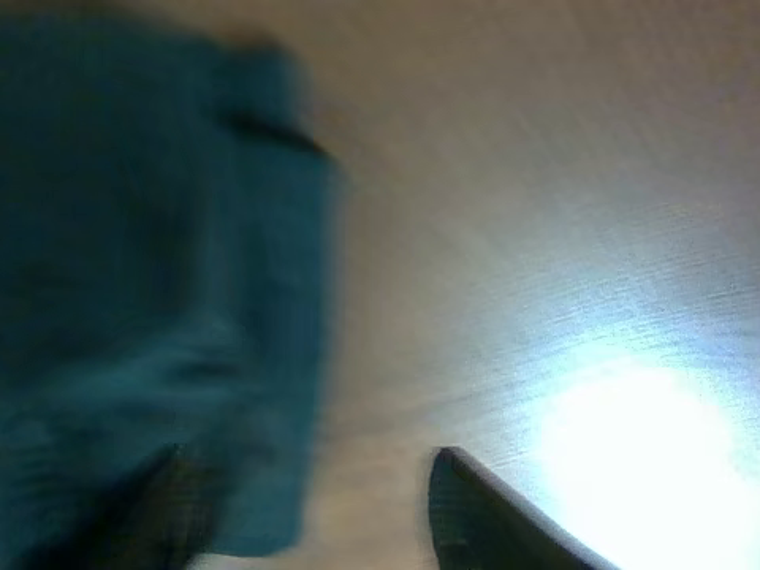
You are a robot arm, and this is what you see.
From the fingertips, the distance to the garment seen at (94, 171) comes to 16.4 centimeters.
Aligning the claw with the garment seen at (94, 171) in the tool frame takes 8.8 centimeters to the left and 2.6 centimeters up.
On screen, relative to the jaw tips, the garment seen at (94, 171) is higher.
